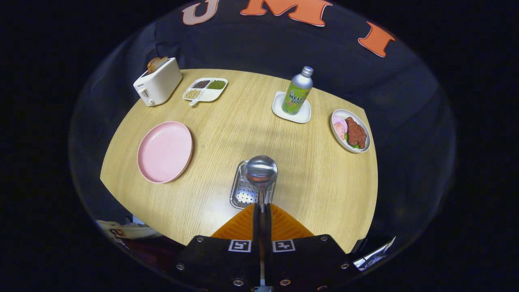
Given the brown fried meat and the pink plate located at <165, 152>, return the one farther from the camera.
brown fried meat
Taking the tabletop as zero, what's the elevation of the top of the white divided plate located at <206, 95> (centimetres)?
1.9
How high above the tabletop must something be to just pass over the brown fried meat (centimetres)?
3.6
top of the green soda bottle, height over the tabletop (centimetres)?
19.2
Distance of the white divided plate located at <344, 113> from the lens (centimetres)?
44.5
